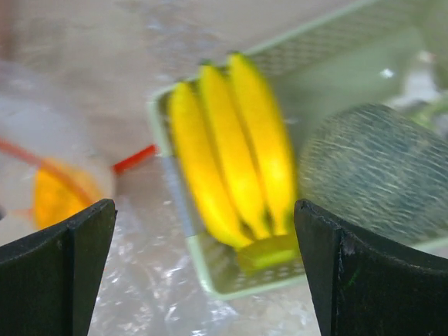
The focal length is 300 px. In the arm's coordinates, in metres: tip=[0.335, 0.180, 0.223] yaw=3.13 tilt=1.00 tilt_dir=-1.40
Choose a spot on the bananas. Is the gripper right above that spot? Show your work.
Bananas: pixel (228, 147)
Going straight down, the gripper lands at: (244, 202)
Gap right in the image ≈ -0.012 m
Gap up in the image ≈ 0.049 m
Image right, in the arm's axes = (cos(yaw), sin(yaw)) = (cos(3.13), sin(3.13)) = (-1.000, 0.012)
Image up, in the arm's axes = (-sin(yaw), cos(yaw)) = (-0.012, -1.000)
Move = gap right × image right + gap up × image up = -0.012 × (-1.000, 0.012) + 0.049 × (-0.012, -1.000) = (0.011, -0.049) m
Goal = tip + move = (0.335, 0.180) + (0.011, -0.049) = (0.346, 0.131) m
Length of the move = √(0.011² + (-0.049)²) = 0.050 m
Lined up (within 0.02 m)? 0.050 ≥ 0.02, so no
